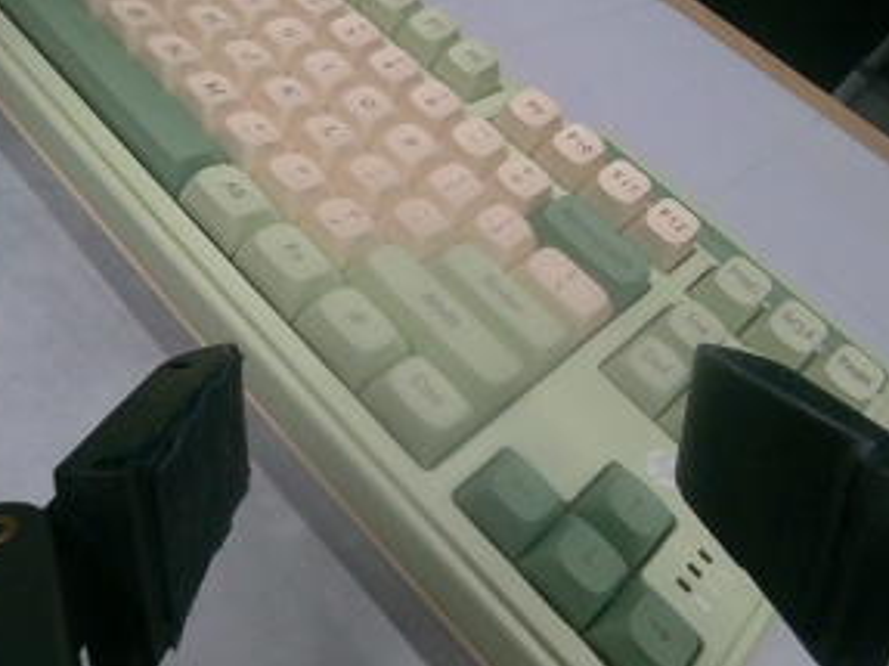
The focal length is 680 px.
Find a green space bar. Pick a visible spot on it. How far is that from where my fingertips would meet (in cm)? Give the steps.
Where the fingertips would meet: at (463, 407), depth ~ 11.2 cm
Green space bar: at (134, 109), depth ~ 17.4 cm
Ahead = object depth - fingertip depth = 17.4 - 11.2 = 6.2 cm
Right of the fingertips ~ -8.0 cm
Down from the fingertips ~ -7.4 cm
Total distance = sqrt(ahead**2 + right**2 + down**2) = sqrt(6.2**2 + (-8.0)**2 + (-7.4)**2) = 12.5 cm
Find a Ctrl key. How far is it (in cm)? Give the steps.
Location: (413, 401)
Opposite edges: (387, 370), (454, 443)
Span in the image = sqrt((454 - 387)**2 + (443 - 370)**2) = 99 px
Physical span ~ 2.2 cm
Depth = focal length * physical span / span in the image = 680 * 2.2 / 99 = 15.1 cm
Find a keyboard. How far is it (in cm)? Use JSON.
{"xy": [463, 283], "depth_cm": 17.0}
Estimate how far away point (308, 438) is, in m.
0.15
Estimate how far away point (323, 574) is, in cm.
14.8
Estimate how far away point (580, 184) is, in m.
0.21
